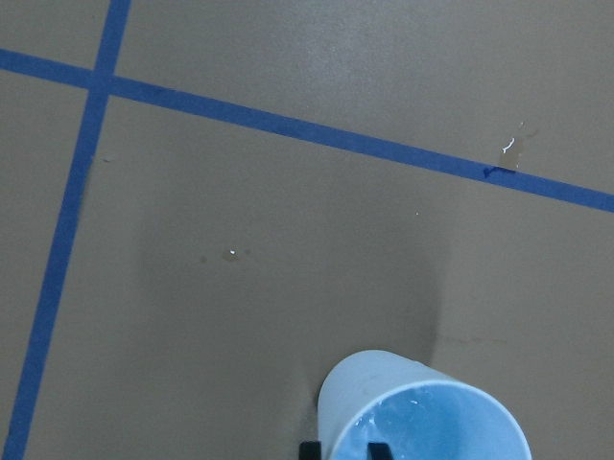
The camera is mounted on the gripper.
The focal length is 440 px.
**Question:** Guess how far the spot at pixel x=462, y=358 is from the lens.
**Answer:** 24.5 cm

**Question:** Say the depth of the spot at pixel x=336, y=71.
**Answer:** 23.9 cm

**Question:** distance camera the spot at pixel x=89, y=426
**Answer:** 22.2 cm

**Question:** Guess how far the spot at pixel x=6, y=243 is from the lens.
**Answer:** 21.9 cm

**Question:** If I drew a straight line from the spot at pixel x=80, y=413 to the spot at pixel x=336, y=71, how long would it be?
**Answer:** 22.1 cm

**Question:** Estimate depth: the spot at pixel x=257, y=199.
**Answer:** 23.3 cm

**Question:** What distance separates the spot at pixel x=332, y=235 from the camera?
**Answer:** 23.8 cm

